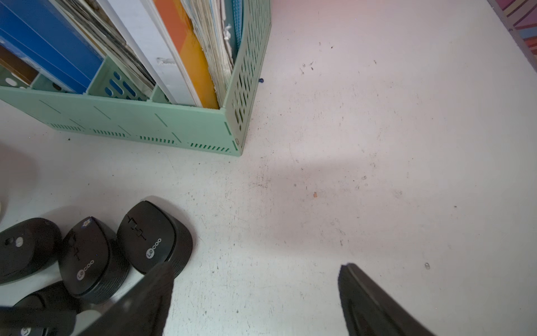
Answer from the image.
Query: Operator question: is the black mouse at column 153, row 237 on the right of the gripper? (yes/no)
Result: No.
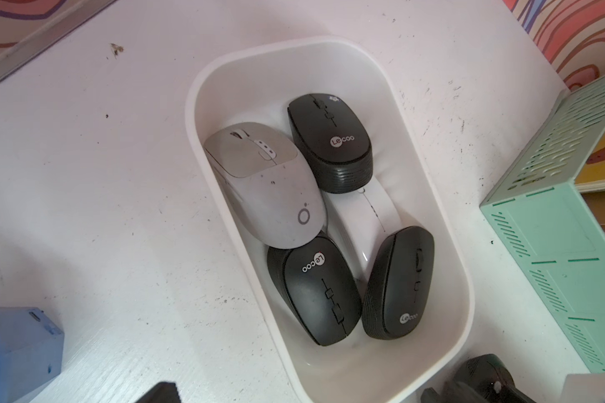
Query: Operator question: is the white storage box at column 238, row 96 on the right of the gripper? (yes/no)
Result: No.
